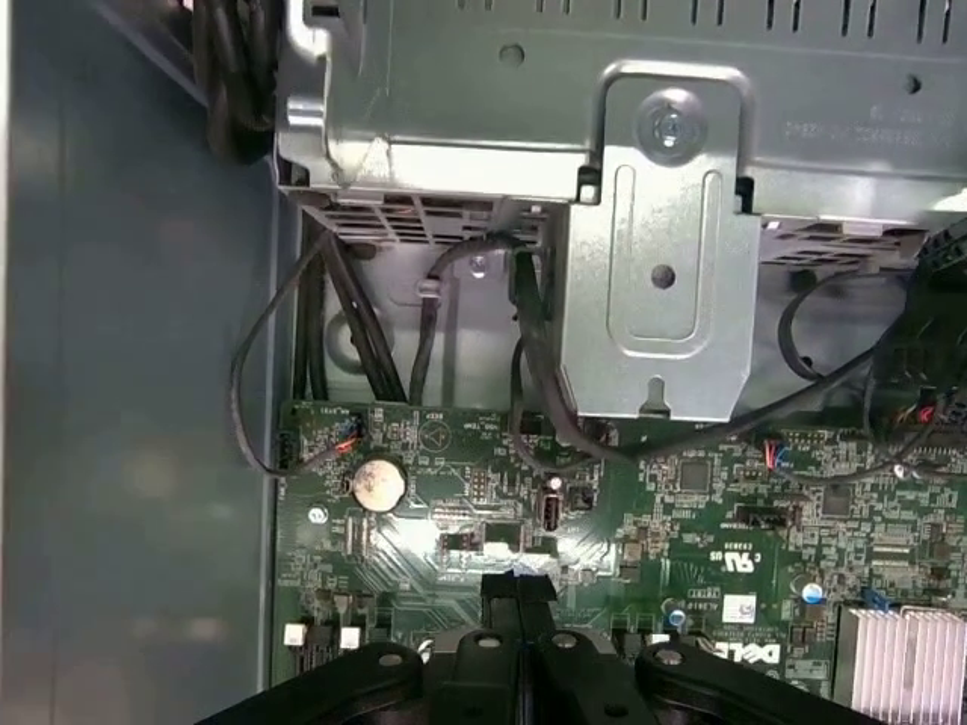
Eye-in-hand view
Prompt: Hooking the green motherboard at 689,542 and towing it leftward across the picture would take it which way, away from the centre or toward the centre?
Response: Toward the centre.

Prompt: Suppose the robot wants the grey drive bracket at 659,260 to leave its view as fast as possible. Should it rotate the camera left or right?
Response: Left.

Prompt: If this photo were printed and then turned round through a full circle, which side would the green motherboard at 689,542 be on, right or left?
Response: Right.

